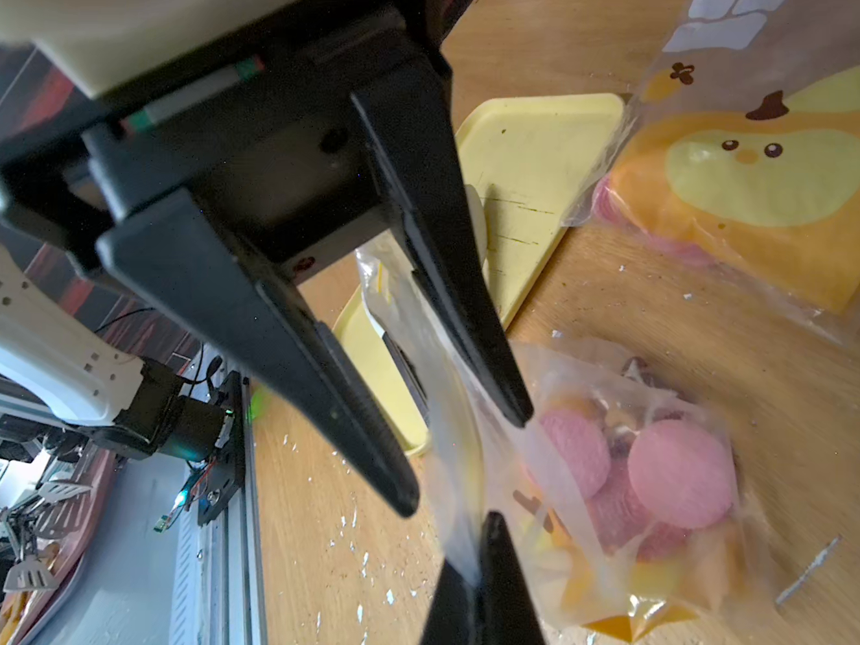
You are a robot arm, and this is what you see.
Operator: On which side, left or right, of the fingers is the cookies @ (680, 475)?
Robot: Confirmed: right.
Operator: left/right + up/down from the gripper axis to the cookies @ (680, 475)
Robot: It's 0.083 m right and 0.053 m down.
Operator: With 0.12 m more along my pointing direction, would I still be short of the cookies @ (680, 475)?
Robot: no
